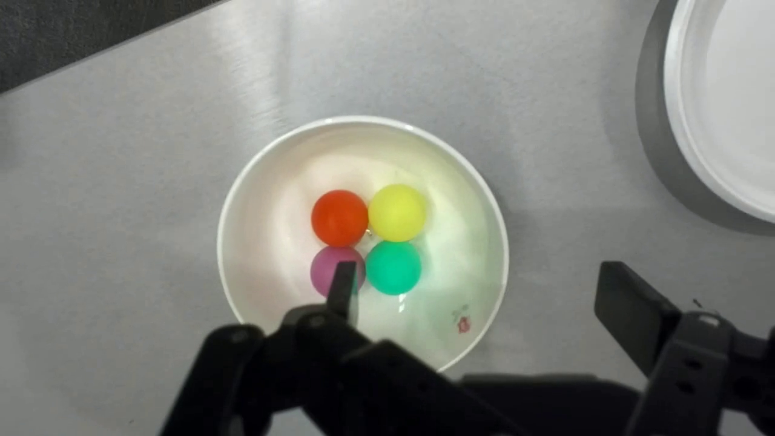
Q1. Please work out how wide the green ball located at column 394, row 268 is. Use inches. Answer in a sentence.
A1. The green ball located at column 394, row 268 is approximately 1.5 inches in width.

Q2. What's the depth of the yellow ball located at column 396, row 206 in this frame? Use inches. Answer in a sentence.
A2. The yellow ball located at column 396, row 206 sits 11.5 inches from the camera.

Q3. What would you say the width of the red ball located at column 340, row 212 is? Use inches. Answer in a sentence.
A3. The red ball located at column 340, row 212 is roughly 1.5 inches across.

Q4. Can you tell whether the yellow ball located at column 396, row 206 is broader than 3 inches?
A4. nope

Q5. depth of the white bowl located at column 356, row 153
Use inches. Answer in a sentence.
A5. In camera coordinates, the white bowl located at column 356, row 153 has a depth of 12.0 inches.

